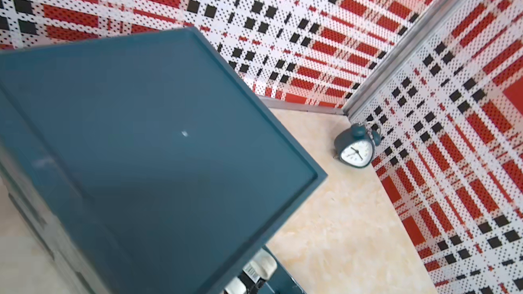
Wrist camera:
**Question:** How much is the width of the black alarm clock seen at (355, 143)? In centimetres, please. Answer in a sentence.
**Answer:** From the image, the width of the black alarm clock seen at (355, 143) is estimated at 9.5 cm.

